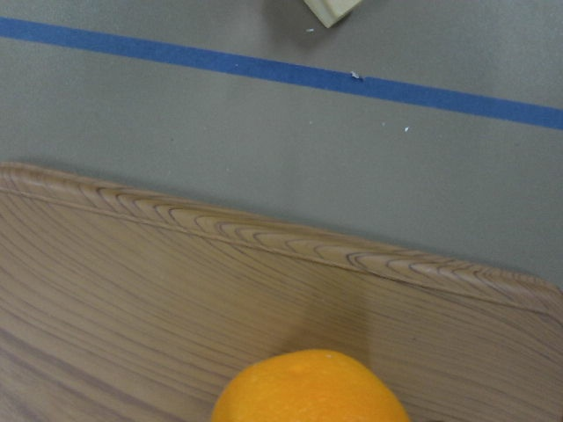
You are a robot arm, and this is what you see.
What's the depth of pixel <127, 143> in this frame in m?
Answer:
0.198 m.
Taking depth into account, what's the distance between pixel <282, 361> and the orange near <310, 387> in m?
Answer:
0.018 m.
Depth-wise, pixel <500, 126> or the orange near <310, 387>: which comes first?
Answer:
The orange near <310, 387>.
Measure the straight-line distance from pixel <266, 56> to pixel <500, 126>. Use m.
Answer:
0.119 m.
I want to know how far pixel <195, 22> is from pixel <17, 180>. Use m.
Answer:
0.113 m.
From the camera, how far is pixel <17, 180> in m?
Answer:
0.184 m.
